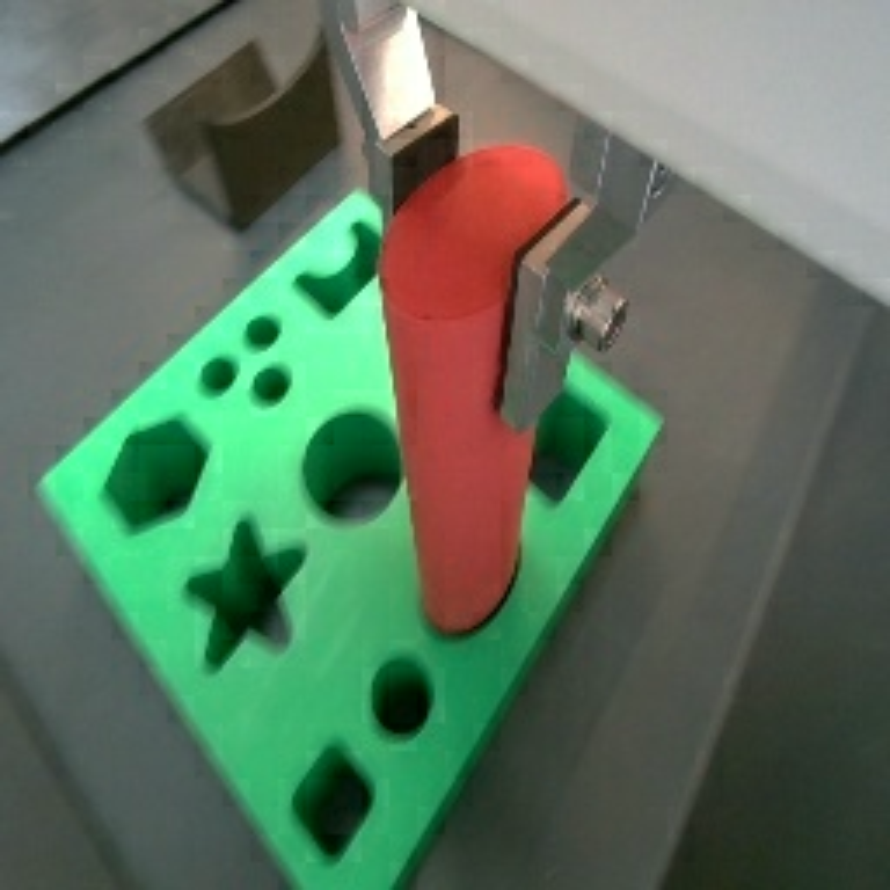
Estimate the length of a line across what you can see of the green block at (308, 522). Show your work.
True span ≈ 23.4 cm
Edges: (135, 393), (519, 681)
Span in pixels = sqrt((519 - 135)^2 + (681 - 393)^2) = 480 px
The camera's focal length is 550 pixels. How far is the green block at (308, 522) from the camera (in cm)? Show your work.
Depth = focal length * true span / span in pixels = 550 * 23.4 / 480 = 26.8 cm
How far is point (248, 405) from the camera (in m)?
0.295
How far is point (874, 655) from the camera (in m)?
0.210
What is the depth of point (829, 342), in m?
0.371
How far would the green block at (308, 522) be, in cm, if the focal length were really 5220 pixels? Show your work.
Depth = focal length * true span / span in pixels = 5220 * 23.4 / 480 = 254.5 cm
